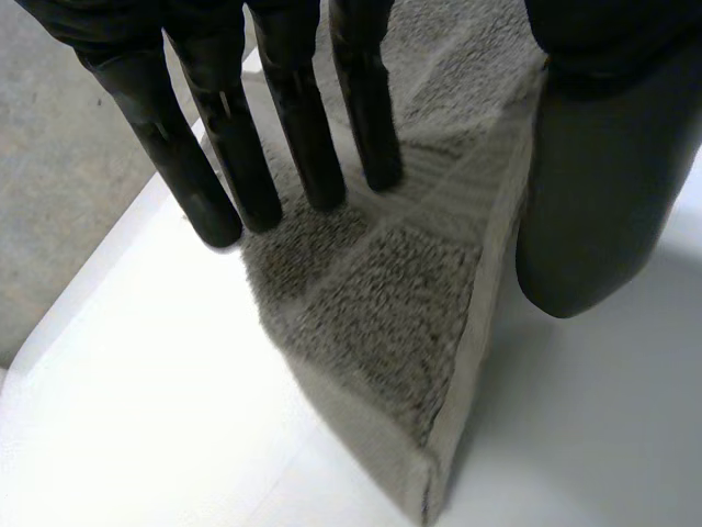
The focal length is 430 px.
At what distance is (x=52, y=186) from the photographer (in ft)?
1.761

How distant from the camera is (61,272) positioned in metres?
0.574

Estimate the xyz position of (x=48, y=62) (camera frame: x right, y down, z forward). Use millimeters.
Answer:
(-353, -239, 496)

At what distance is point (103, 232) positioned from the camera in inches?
22.92

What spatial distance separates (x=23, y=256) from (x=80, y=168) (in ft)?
0.440

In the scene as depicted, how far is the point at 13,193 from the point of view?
0.520m

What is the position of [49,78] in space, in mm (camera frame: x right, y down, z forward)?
(-355, -222, 502)

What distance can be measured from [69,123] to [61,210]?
4.32 inches

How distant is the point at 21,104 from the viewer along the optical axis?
1.629 ft

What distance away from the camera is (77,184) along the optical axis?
55.0 centimetres

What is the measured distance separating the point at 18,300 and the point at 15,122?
0.738 feet

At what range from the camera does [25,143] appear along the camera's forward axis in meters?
0.510

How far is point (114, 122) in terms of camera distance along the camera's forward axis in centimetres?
54.8

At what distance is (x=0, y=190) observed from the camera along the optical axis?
513 millimetres

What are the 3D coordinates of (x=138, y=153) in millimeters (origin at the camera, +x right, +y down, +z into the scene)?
(-285, -152, 572)

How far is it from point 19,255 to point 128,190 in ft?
0.507

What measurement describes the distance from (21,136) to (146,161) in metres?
0.136
